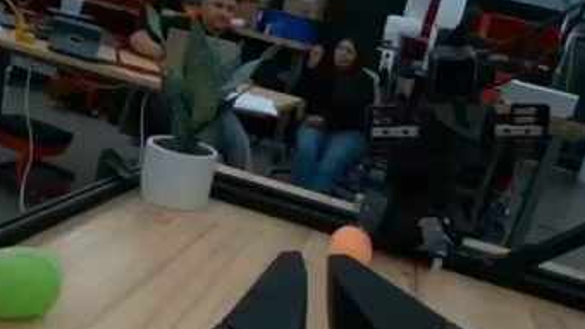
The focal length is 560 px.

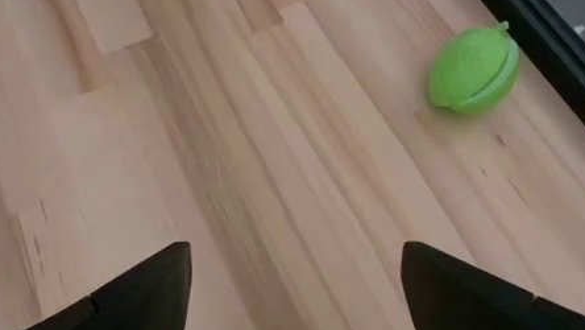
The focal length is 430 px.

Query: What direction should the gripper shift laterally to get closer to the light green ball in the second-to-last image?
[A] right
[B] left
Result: [B]
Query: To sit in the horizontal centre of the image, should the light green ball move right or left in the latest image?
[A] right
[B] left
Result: [B]
